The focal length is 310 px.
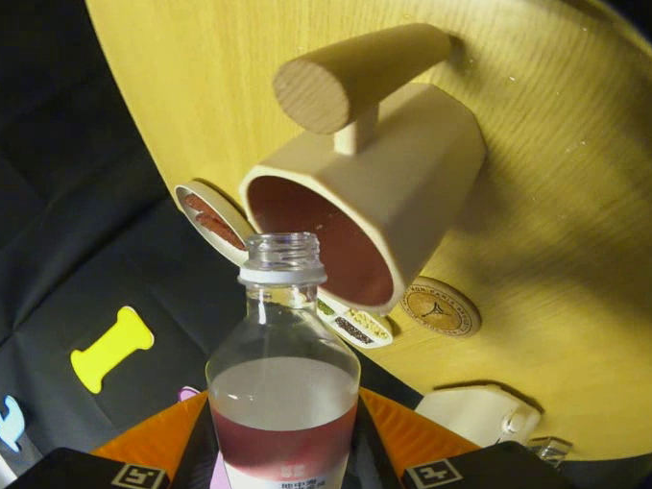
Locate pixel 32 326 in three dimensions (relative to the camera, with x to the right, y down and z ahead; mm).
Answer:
(-999, 303, 688)

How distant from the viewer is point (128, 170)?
2.644 ft

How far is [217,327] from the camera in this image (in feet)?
2.267

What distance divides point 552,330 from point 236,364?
26.4 centimetres

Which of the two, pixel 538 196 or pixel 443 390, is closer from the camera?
pixel 538 196

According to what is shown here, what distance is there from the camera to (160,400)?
1.919 feet

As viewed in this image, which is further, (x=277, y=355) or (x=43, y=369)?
(x=43, y=369)

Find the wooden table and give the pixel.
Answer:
(568, 225)

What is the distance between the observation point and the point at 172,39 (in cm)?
24.1

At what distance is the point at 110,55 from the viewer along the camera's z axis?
32.2 cm

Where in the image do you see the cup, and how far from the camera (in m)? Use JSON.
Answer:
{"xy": [381, 186], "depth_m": 0.097}

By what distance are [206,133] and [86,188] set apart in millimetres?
666

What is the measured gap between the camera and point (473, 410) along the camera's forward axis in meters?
0.293

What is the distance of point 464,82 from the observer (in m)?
0.137

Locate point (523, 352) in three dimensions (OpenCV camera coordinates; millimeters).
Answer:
(208, 119, 259)

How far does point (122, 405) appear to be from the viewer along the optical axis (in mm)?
568

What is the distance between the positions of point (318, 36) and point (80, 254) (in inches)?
40.49

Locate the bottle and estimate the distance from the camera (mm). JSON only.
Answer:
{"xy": [282, 408], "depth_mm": 91}

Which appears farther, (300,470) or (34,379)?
(34,379)

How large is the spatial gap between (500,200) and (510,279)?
80mm
